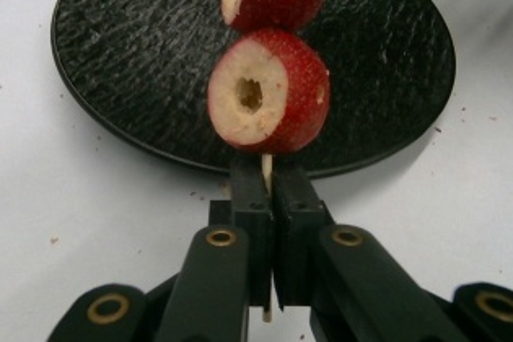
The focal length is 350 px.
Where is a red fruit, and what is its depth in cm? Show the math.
Pixel: (269, 85)
Opposite edges: (269, 30), (269, 152)
Apparent size = 152 - 30 = 122 px
True size ≈ 3.0 cm
Depth = focal length × true size / apparent size = 350 × 3.0 / 122 = 8.6 cm
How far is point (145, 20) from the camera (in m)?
0.19
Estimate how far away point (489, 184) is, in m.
0.16
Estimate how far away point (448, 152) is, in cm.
17.1
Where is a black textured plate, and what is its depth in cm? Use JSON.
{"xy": [142, 35], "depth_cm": 18.7}
